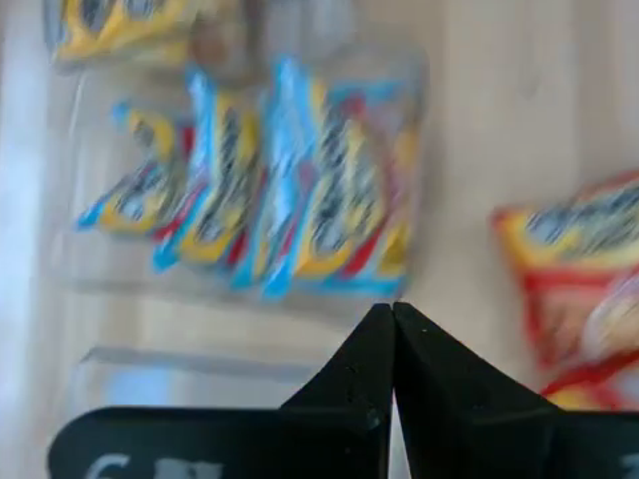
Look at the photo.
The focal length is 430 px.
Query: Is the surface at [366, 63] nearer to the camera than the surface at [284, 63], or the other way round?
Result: The nearer one is the surface at [284, 63].
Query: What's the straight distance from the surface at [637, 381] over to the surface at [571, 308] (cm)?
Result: About 5.5 cm, straight-line.
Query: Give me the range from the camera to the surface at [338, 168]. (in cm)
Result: It's roughly 23.8 cm from the lens.
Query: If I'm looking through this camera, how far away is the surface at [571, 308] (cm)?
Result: Around 26.0 cm.
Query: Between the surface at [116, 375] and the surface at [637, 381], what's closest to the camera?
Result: Looks like the surface at [637, 381].
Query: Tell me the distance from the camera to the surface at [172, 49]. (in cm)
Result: About 35.2 cm.
